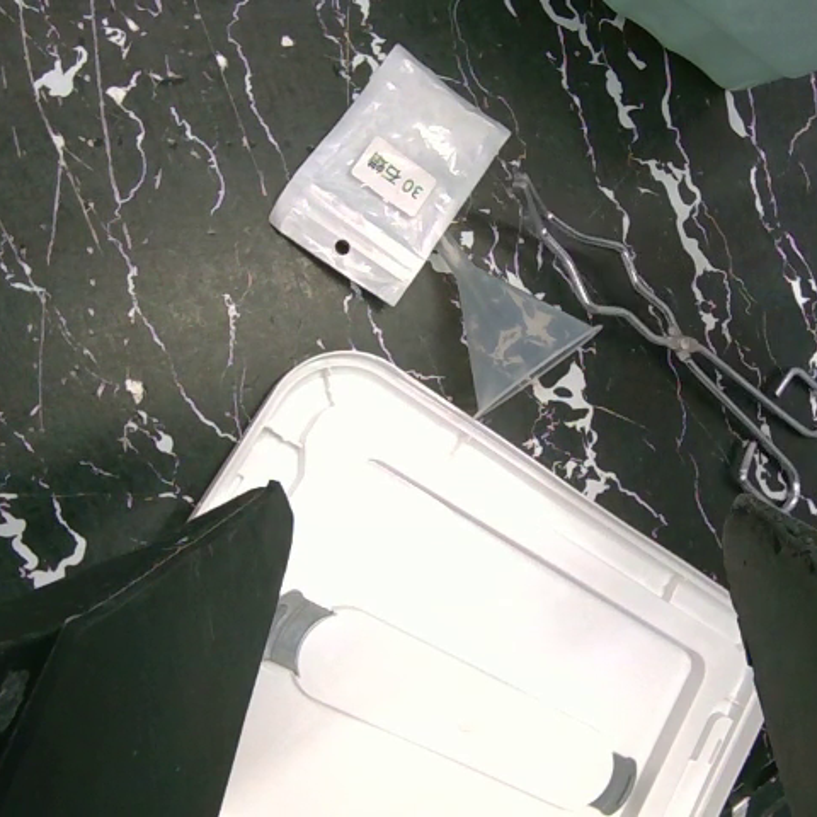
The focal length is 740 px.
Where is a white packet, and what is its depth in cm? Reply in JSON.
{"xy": [368, 205], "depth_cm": 28.9}
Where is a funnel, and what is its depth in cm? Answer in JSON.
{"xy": [523, 336], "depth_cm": 33.1}
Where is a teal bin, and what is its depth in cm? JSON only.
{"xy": [753, 41], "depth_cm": 32.5}
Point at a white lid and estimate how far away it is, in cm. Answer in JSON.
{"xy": [453, 543], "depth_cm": 31.6}
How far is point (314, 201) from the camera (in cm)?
28.4
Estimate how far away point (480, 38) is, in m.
0.320
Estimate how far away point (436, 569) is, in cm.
31.3
